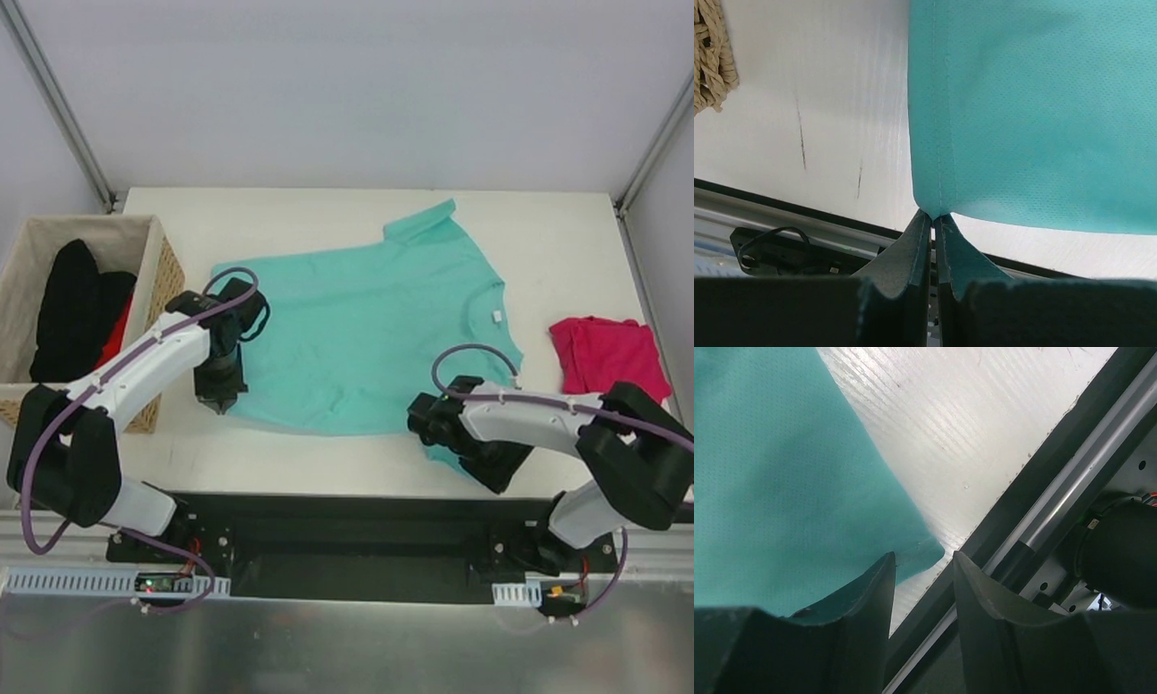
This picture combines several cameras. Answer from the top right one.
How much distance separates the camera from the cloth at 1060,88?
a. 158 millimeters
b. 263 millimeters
a.
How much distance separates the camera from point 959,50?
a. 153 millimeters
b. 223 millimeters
a.
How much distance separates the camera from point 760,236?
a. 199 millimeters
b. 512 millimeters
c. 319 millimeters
c.
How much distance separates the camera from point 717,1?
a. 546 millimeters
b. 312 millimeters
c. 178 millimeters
c.
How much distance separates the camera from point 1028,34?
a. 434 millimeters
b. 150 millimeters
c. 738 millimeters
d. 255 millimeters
b.
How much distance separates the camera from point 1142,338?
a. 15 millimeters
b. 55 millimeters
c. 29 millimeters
c.
